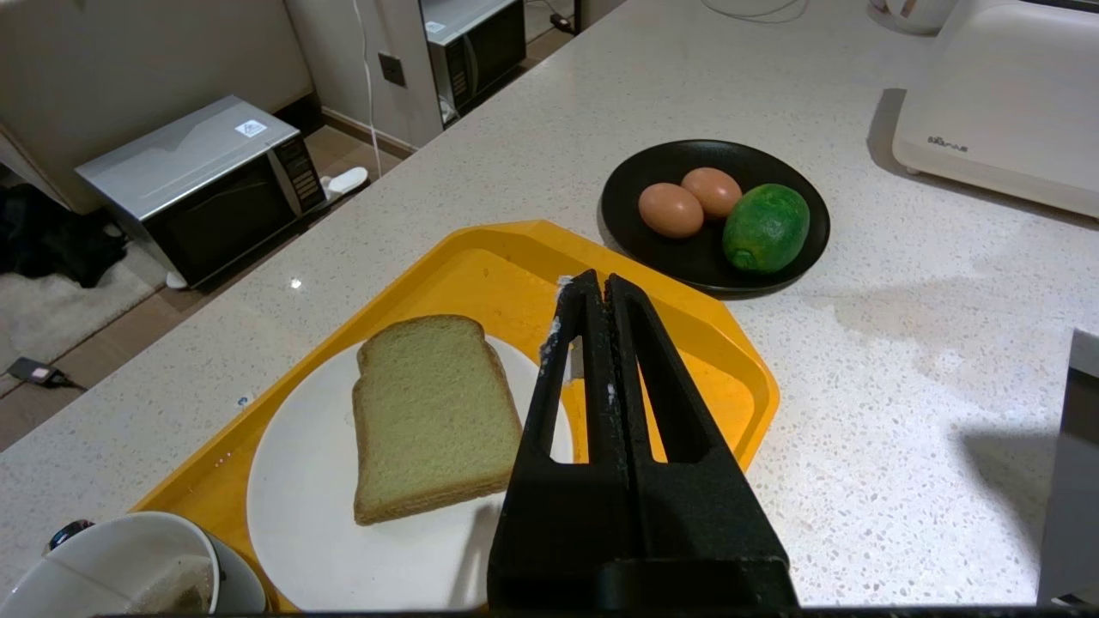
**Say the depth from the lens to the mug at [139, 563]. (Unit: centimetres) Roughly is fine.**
~28 centimetres.

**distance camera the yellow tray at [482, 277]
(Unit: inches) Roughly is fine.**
~19 inches.

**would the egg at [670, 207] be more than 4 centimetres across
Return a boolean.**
True

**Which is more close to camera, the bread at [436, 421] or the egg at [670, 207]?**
The bread.

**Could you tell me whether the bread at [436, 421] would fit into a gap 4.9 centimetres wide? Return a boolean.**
False

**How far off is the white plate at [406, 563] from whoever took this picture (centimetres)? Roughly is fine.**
~33 centimetres.

